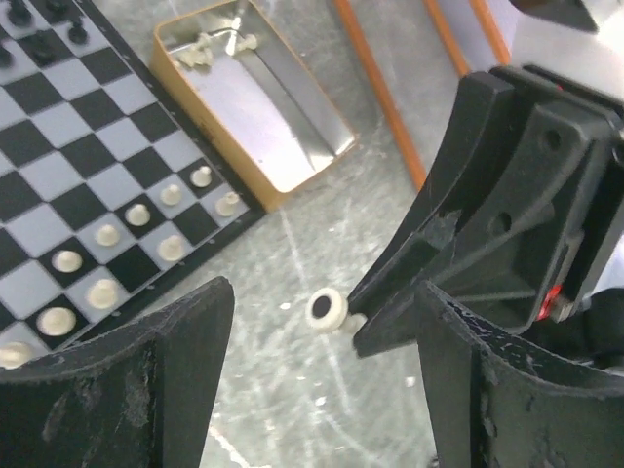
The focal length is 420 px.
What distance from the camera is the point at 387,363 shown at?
1.430 feet

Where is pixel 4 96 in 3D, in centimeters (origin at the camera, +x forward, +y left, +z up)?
(34.3, 24.0, 10.8)

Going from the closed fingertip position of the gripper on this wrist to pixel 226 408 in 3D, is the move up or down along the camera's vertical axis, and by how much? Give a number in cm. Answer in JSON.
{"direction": "down", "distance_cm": 12.9}

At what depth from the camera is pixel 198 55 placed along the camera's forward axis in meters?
0.435

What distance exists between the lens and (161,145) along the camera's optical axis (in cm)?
38.4

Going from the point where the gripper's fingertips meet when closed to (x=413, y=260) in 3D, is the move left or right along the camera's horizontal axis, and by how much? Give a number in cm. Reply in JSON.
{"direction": "right", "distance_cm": 4.1}

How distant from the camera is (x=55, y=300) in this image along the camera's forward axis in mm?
317

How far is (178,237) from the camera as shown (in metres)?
0.365

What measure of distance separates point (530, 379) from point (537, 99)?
0.396 ft

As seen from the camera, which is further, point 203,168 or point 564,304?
point 203,168

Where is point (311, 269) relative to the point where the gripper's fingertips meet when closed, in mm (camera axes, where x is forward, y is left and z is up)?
(281, 4, -18)

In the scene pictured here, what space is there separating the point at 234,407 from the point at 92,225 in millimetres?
189

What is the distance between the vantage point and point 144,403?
8.4 cm

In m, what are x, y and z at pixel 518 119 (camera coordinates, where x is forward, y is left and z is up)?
(0.158, -0.080, 0.044)

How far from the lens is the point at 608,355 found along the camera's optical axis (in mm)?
425

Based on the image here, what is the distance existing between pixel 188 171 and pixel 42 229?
0.400ft

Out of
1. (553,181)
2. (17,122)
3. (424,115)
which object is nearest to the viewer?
(553,181)

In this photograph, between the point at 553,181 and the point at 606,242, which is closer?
the point at 553,181

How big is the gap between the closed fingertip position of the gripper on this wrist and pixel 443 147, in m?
0.081

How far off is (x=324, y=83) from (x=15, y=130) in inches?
12.36

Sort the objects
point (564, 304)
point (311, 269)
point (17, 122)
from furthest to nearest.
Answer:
point (311, 269) > point (17, 122) > point (564, 304)

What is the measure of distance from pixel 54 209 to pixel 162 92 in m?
0.143

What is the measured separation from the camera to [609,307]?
1.428 ft

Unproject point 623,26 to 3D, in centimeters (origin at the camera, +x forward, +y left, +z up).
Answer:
(12.7, -9.9, 6.6)

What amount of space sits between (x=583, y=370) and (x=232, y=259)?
35.0 centimetres

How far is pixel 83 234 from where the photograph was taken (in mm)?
338

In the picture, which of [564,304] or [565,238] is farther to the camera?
[564,304]
